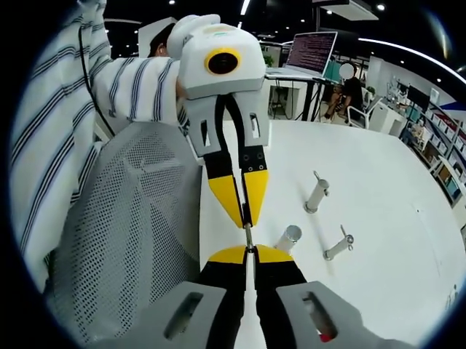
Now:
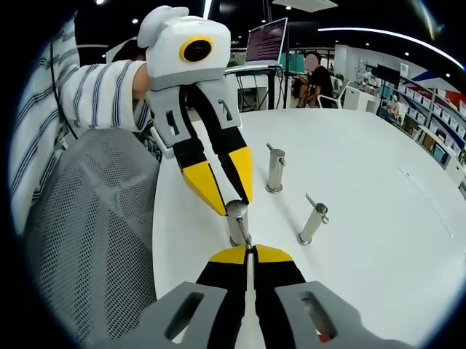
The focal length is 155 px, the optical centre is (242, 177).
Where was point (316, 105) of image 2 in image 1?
[344, 115]
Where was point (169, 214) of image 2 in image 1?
[216, 218]
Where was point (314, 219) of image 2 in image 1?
[342, 244]
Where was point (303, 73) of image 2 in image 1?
[338, 82]
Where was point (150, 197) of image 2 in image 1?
[192, 195]
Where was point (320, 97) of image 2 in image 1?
[349, 108]
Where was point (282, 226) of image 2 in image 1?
[313, 242]
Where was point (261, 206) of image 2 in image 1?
[297, 221]
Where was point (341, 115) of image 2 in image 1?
[370, 138]
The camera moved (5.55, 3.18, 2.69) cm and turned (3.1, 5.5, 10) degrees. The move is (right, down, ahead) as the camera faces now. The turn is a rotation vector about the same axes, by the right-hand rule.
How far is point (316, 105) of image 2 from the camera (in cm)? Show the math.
In image 1: (344, 115)
Lens distortion: too large to triangulate
Depth ≈ 186.6 cm
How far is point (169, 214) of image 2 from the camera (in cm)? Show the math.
In image 1: (216, 218)
Lens distortion: too large to triangulate
Depth ≈ 20.0 cm
